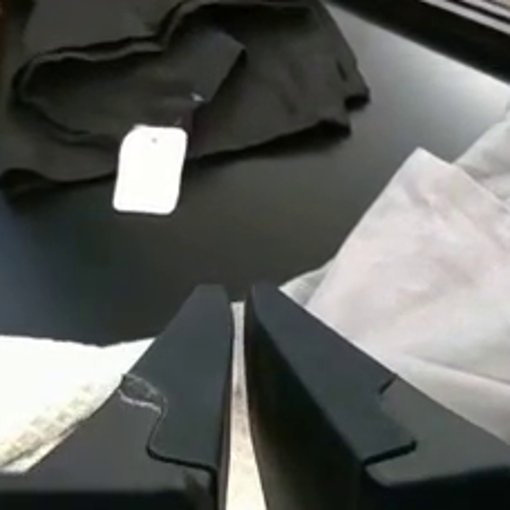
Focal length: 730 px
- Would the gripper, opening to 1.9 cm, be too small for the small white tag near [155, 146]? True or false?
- true
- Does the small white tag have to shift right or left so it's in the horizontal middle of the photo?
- right
